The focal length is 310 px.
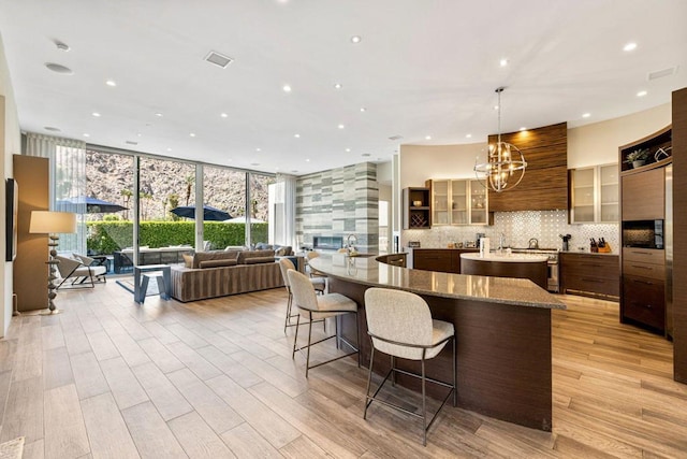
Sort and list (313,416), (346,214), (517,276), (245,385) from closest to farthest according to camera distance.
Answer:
1. (313,416)
2. (245,385)
3. (517,276)
4. (346,214)

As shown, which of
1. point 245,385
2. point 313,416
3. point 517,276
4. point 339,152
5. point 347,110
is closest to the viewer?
point 313,416

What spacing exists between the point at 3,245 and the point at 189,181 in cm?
608

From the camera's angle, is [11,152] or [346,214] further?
[346,214]

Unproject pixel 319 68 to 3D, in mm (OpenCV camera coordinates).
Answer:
(-303, -2018, 3900)

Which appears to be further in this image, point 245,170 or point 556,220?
point 245,170

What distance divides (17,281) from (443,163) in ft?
27.0

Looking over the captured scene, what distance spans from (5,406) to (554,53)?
599 cm

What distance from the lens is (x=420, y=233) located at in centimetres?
745

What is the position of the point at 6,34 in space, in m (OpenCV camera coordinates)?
(-3.52, -2.03, 3.26)

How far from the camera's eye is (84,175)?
286 inches

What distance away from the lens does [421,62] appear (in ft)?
12.3

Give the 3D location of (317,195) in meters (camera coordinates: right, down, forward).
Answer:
(-0.93, -1.21, 11.01)

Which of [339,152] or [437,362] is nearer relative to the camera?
[437,362]

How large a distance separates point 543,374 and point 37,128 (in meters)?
9.20

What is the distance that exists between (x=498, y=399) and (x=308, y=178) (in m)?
9.97

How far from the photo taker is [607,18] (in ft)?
9.62

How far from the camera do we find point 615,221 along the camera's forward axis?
18.0ft

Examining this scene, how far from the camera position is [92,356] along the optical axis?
3199 millimetres

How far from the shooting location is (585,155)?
19.5 feet

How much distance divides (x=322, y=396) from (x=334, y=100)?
4.14m

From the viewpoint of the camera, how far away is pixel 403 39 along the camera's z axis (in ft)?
10.8

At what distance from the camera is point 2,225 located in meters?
3.57
